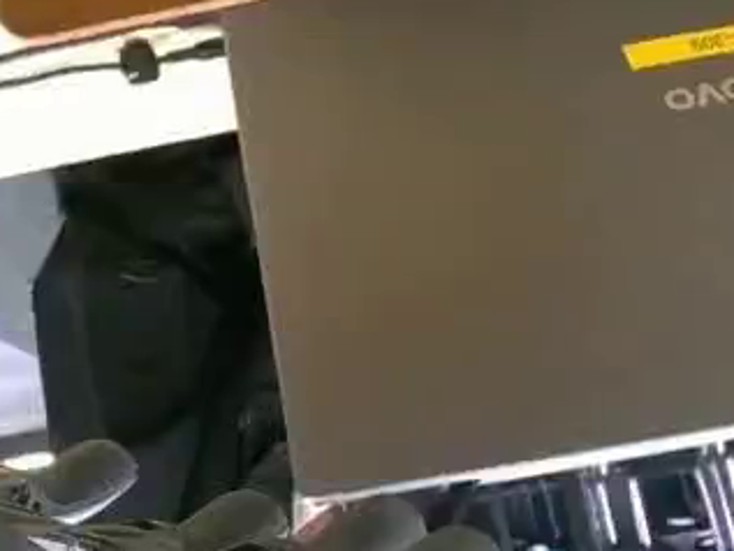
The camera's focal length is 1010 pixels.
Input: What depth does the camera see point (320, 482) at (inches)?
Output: About 11.5 inches
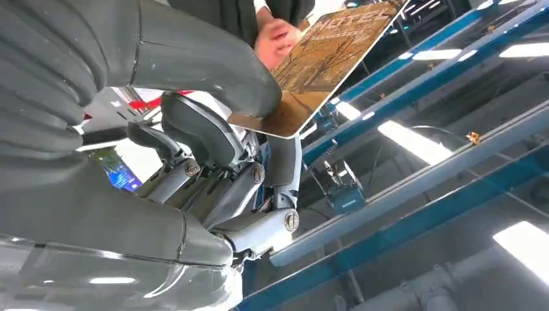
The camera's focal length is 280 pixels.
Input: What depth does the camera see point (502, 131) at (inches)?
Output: About 86.1 inches
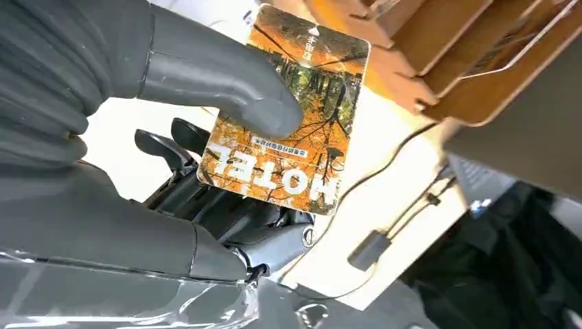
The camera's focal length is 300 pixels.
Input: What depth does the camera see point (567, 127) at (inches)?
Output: About 12.0 inches
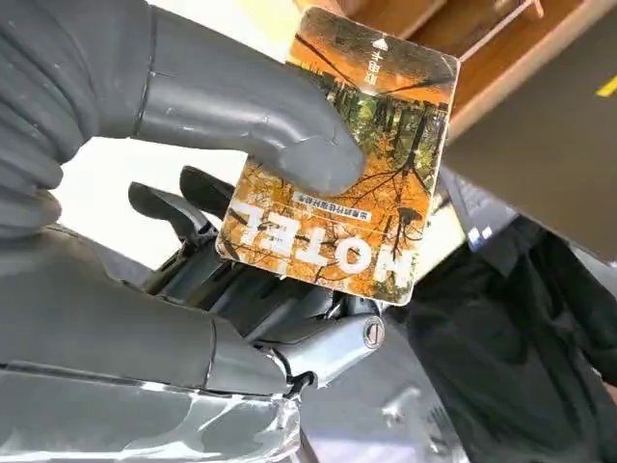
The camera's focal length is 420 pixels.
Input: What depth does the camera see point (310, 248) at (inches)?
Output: About 4.7 inches
